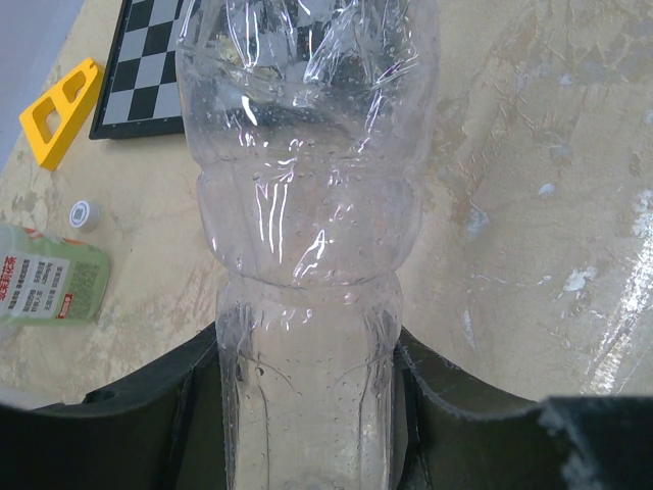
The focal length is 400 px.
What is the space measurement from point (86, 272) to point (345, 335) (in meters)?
0.36

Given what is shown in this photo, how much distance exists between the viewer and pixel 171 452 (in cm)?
7.0

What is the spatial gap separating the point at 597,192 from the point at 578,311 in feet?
0.24

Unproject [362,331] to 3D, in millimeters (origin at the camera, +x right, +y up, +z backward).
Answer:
(6, -18, -84)

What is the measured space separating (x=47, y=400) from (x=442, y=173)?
423 mm

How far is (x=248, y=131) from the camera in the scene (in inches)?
3.25

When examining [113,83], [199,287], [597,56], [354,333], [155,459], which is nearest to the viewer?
[155,459]

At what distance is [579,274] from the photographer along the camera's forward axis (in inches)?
9.28

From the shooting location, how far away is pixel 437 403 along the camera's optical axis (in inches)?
2.52

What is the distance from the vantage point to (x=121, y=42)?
1.392 ft

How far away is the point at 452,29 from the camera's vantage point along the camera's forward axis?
11.79 inches

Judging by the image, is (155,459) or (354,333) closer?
(155,459)

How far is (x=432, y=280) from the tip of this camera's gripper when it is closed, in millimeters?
141

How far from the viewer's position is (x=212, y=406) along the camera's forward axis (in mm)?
94

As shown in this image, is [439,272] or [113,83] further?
[113,83]

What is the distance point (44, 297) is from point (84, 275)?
0.04 meters

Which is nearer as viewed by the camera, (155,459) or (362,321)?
(155,459)

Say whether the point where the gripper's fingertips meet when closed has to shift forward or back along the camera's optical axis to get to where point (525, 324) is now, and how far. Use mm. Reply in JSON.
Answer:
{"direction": "forward", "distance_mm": 93}

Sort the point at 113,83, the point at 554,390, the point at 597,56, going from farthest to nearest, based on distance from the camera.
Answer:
the point at 113,83 → the point at 597,56 → the point at 554,390

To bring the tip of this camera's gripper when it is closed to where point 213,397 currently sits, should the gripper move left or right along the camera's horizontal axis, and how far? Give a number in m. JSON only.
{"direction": "left", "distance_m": 0.020}

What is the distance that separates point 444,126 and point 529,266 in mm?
115

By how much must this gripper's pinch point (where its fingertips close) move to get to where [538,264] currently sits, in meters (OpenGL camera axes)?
(0.135, 0.014, -0.097)

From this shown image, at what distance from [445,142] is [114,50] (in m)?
0.37

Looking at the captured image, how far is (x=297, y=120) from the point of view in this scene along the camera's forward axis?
81mm

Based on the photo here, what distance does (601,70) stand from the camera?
254 mm

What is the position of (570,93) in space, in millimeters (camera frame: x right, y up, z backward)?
(156, 102, -258)

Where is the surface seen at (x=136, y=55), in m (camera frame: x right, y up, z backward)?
(-0.204, 0.200, -0.408)
